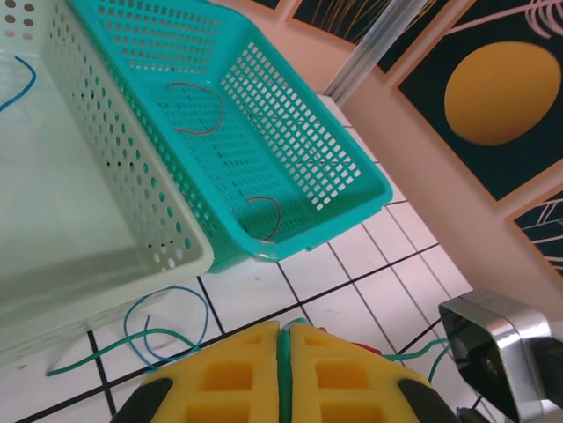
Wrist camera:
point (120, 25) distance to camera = 39 cm
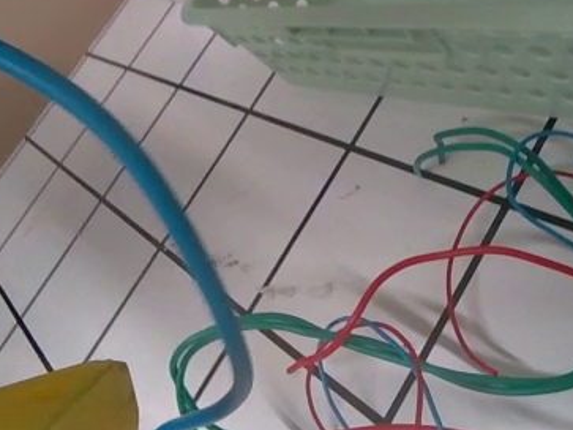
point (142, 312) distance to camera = 38 cm
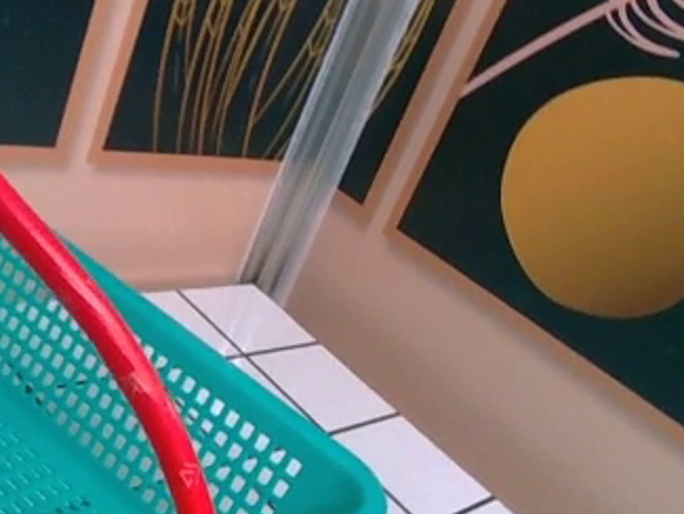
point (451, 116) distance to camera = 74 cm
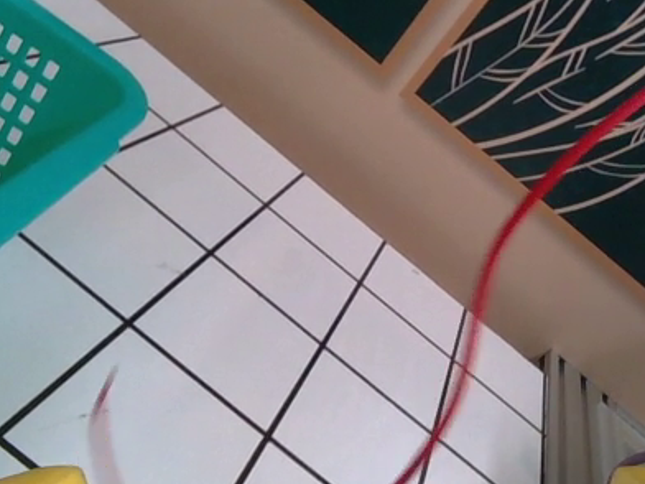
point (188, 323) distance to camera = 39 cm
